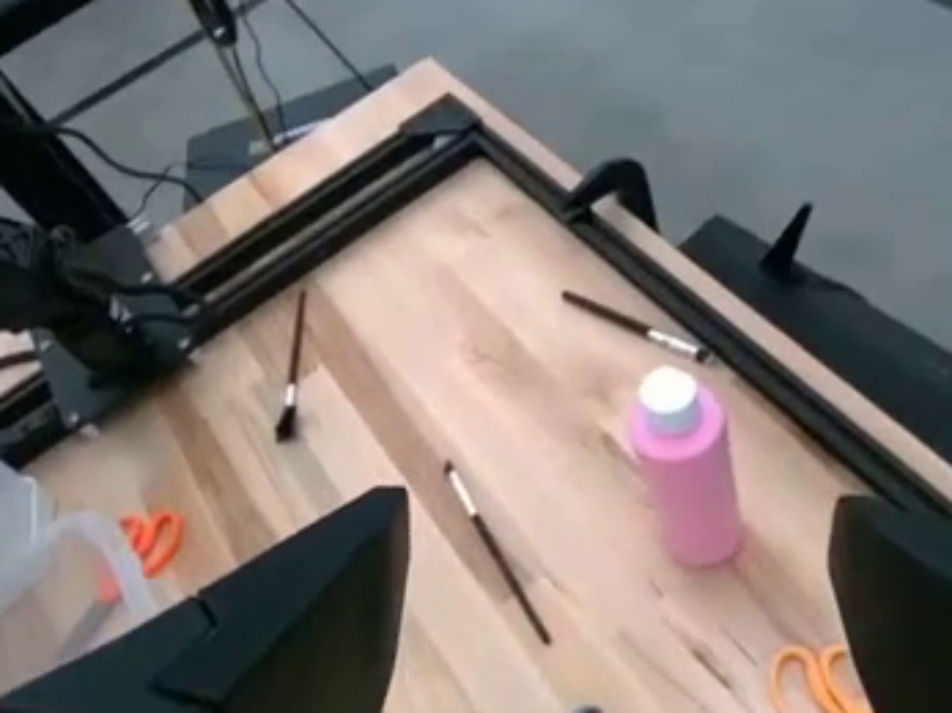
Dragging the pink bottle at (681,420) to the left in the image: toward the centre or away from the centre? Toward the centre.
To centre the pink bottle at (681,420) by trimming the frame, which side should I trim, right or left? Left.
